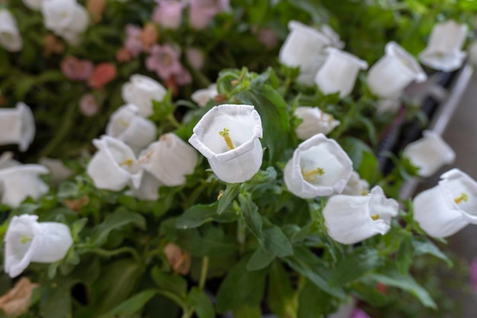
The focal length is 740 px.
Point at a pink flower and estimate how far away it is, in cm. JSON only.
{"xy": [164, 61], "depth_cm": 71.6}
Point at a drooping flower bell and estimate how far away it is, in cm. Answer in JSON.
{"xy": [230, 141], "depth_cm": 44.7}
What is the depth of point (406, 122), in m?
0.787
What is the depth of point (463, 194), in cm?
49.4
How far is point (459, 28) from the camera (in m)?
0.681
